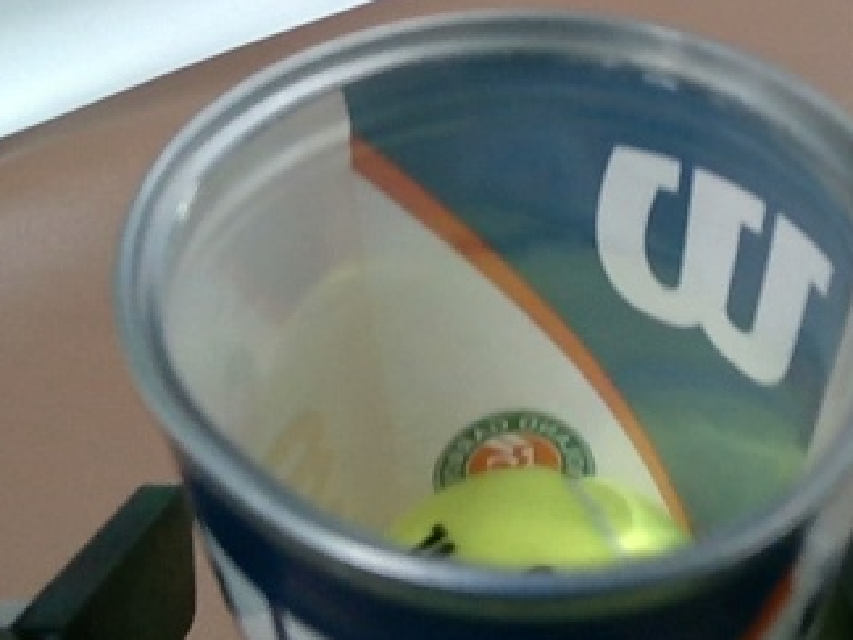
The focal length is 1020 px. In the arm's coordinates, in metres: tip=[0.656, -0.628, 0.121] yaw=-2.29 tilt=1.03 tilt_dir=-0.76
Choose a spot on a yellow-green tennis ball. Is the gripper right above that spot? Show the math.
Yellow-green tennis ball: pixel (525, 520)
Going straight down, the gripper lands at: (494, 555)
Error right in the image ~ 0.005 m
Error up in the image ~ 0.005 m
Image right, in the arm's axes = (cos(yaw), sin(yaw)) = (cos(-2.29), sin(-2.29)) = (-0.659, -0.752)
Image up, in the arm's axes = (-sin(yaw), cos(yaw)) = (0.752, -0.659)
Move = error right * image right + error up * image up = 0.005 * (-0.659, -0.752) + 0.005 * (0.752, -0.659) = (0.000, -0.007) m
Goal = tip + move = (0.656, -0.628) + (0.000, -0.007) = (0.656, -0.635) m
Distance to move = sqrt(0.000**2 + (-0.007)**2) = 0.007 m
Lined up (within 0.02 m)? 0.007 < 0.02, so yes
